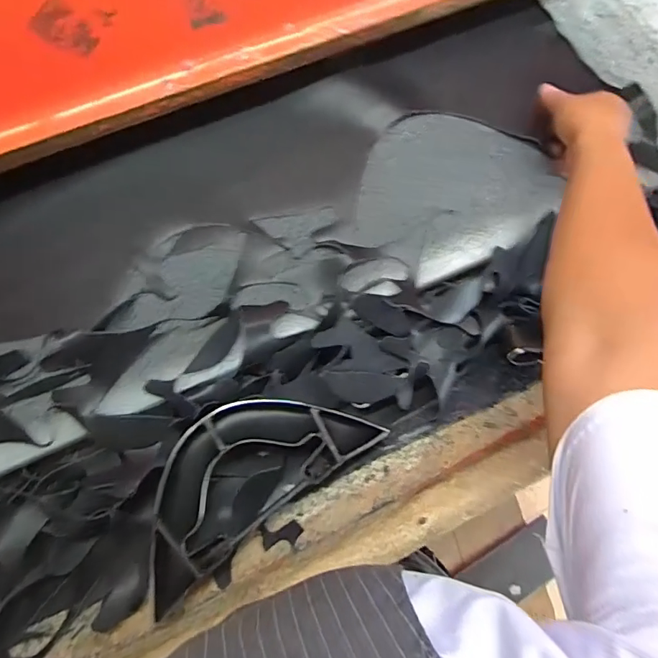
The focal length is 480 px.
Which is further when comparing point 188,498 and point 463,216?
point 463,216

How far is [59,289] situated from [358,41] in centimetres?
42.2

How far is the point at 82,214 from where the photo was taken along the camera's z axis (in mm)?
528

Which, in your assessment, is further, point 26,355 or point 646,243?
point 26,355

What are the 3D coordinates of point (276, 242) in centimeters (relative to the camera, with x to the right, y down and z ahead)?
(-5.6, -9.3, 50.8)

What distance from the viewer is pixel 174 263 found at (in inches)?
19.34

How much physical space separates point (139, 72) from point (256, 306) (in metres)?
0.276

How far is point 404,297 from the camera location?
500 mm

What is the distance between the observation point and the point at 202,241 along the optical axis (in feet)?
1.638

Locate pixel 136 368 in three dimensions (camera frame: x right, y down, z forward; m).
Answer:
(-0.189, 0.039, 0.469)

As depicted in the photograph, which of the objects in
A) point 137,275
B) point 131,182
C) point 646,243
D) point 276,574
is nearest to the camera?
point 646,243

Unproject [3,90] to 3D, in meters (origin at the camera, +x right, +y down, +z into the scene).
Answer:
(-0.316, -0.232, 0.462)

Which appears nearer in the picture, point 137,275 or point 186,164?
point 137,275

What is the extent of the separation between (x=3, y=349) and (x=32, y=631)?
0.852ft

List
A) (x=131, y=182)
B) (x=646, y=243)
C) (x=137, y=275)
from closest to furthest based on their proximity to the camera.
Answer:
(x=646, y=243)
(x=137, y=275)
(x=131, y=182)

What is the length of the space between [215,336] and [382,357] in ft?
0.557

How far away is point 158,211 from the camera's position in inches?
21.84

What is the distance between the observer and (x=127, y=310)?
47.7 centimetres

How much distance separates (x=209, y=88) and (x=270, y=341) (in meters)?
0.259

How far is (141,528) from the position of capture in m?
0.445

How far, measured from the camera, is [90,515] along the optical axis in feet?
1.474

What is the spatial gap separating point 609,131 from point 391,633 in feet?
1.378

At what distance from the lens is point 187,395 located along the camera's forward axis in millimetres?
467
